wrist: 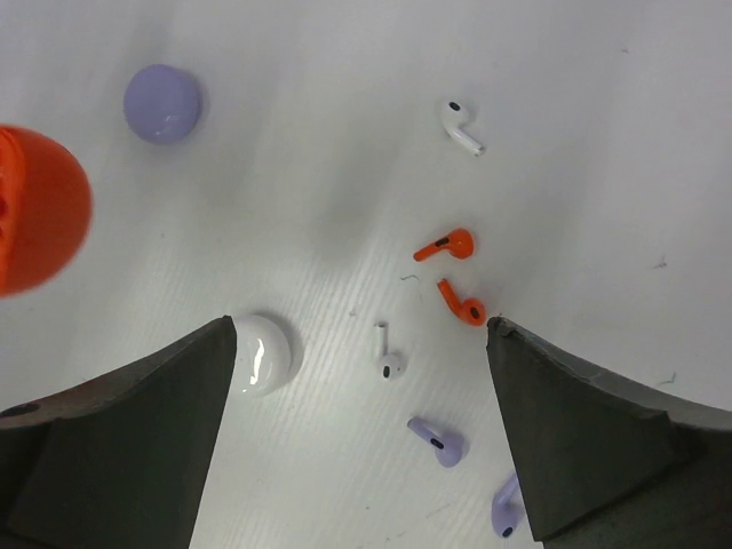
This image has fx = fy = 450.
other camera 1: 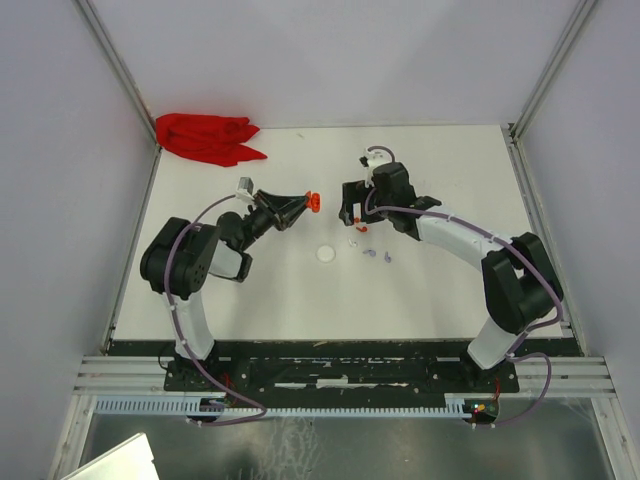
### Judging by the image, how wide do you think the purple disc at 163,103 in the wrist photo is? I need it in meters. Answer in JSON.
{"value_m": 0.05}

